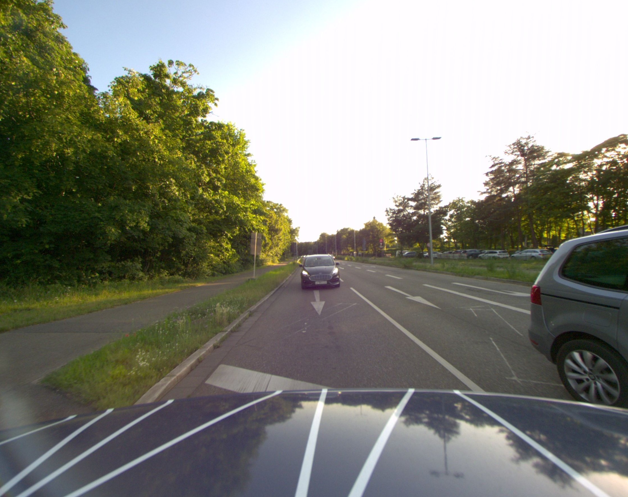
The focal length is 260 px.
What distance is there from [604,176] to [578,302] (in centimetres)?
4593

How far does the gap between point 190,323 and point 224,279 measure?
12.0 metres

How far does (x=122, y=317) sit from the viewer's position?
7.56 m

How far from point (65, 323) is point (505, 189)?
5979 centimetres

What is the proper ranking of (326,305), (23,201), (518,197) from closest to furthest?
1. (326,305)
2. (23,201)
3. (518,197)

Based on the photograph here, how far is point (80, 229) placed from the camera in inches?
405

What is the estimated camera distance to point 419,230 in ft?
139

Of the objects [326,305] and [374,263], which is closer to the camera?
[326,305]

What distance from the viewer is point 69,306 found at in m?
8.70

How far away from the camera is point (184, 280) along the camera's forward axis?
53.5 ft

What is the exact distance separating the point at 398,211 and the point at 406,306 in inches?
1678

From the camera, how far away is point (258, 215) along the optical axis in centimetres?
2376

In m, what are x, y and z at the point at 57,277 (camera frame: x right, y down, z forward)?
(-10.64, 1.22, 11.07)

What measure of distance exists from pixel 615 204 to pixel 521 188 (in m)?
12.1

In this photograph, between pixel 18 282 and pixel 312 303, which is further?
pixel 18 282

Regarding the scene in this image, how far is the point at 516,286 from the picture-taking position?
10.3 ft

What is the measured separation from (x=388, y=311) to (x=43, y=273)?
44.7 ft

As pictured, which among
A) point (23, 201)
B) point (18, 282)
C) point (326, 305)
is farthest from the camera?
point (18, 282)

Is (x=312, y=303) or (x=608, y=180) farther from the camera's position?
(x=608, y=180)

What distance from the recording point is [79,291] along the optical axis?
1121 cm

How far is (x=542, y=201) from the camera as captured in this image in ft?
121

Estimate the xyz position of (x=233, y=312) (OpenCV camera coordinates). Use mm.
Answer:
(-2330, 1873, 7460)

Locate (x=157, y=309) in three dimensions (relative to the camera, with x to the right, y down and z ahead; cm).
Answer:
(-520, 204, 868)
